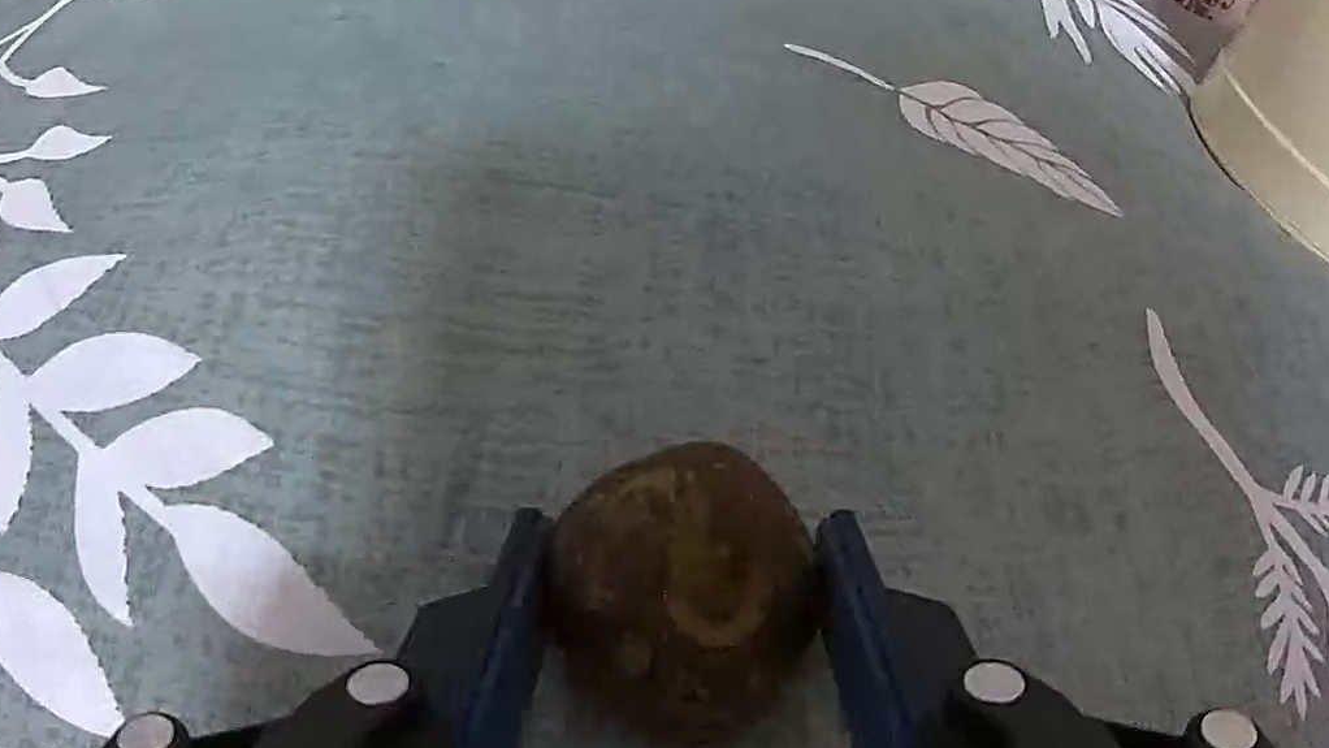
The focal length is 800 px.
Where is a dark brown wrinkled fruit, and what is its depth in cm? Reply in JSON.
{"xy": [684, 600], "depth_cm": 9.8}
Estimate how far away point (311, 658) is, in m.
0.105
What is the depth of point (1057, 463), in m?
0.154
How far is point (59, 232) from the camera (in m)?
0.143
